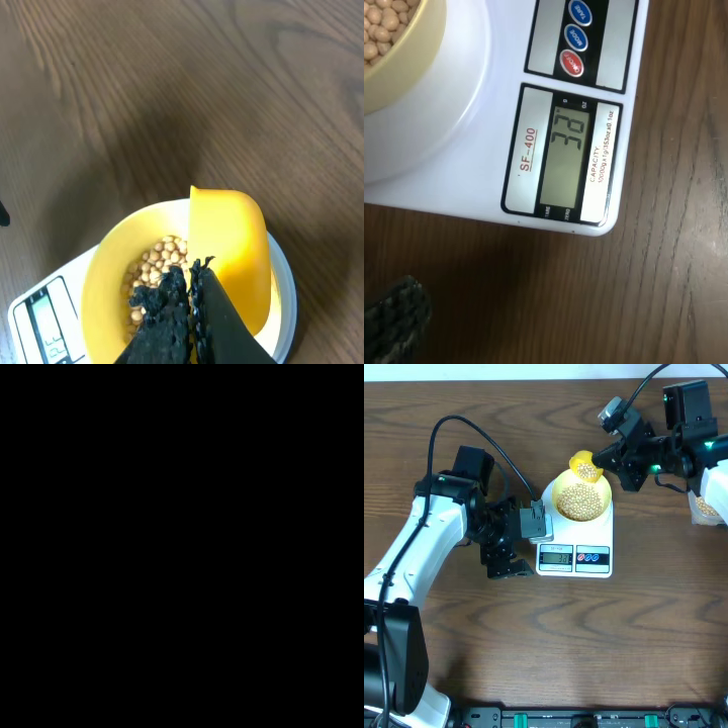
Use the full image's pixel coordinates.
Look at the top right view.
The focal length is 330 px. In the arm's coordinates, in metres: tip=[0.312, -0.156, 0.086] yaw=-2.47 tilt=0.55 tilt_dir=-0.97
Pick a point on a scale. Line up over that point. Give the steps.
Scale: pixel (485, 126)
Where the gripper would land: (574, 255)
Offset right in the picture ≈ -0.046 m
Offset up in the picture ≈ 0.067 m
Picture right, in the arm's axes = (cos(yaw), sin(yaw)) = (cos(-2.47), sin(-2.47)) = (-0.783, -0.622)
Picture up, in the arm's axes = (-sin(yaw), cos(yaw)) = (0.622, -0.783)
Move = offset right × picture right + offset up × picture up = -0.046 × (-0.783, -0.622) + 0.067 × (0.622, -0.783) = (0.078, -0.024) m
Goal = tip + move = (0.312, -0.156) + (0.078, -0.024) = (0.390, -0.180) m
Distance to move = √(0.078² + (-0.024)²) = 0.082 m
Lined up to begin with (within 0.02 m)? 0.082 ≥ 0.02, so no
